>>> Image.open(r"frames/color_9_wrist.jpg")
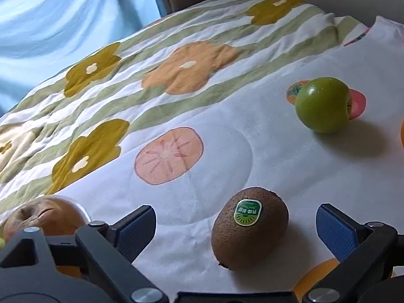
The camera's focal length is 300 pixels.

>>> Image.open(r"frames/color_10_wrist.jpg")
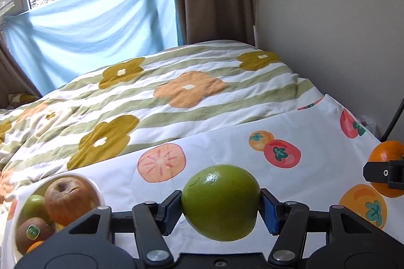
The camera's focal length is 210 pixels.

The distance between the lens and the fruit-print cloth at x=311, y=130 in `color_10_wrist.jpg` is 36.7 centimetres.
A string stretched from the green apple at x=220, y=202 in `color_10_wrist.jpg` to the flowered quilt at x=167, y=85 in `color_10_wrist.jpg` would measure 83.9 centimetres.
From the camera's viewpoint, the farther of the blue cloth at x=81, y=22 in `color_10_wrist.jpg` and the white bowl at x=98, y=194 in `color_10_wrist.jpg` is the blue cloth.
